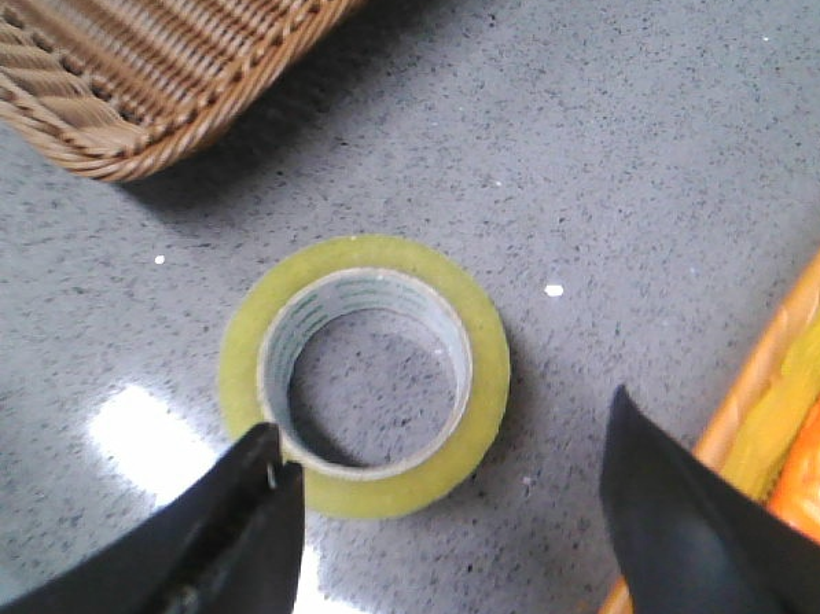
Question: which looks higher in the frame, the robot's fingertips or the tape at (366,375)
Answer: The tape at (366,375).

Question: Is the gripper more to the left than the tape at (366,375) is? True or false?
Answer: False.

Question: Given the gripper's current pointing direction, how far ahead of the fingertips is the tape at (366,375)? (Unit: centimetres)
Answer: 17.3 centimetres.

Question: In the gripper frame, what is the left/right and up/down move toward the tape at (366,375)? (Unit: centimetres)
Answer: Left: 3.6 centimetres and down: 7.6 centimetres.

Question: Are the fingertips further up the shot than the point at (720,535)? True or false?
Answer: True.

